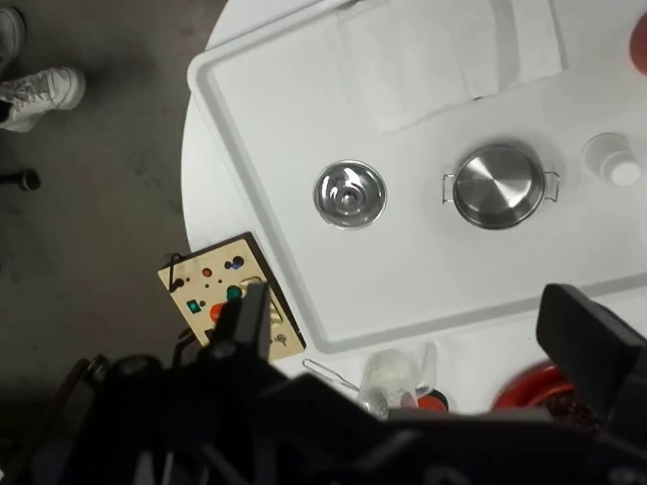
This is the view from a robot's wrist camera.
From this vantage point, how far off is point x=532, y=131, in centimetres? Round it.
around 57cm
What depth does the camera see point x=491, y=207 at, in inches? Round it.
around 23in
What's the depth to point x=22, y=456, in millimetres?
around 1360mm
